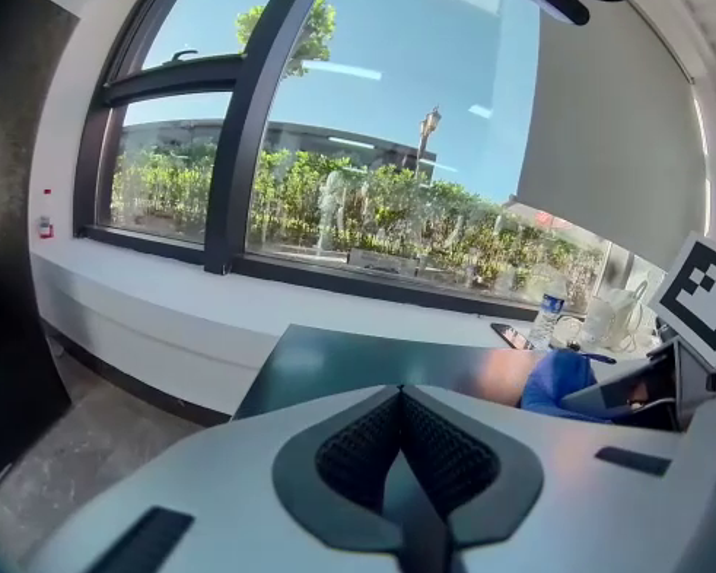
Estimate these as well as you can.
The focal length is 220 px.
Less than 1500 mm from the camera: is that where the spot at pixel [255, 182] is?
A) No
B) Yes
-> B
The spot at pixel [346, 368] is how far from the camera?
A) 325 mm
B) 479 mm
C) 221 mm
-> C
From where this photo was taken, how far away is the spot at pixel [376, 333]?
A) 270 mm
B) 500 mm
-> B
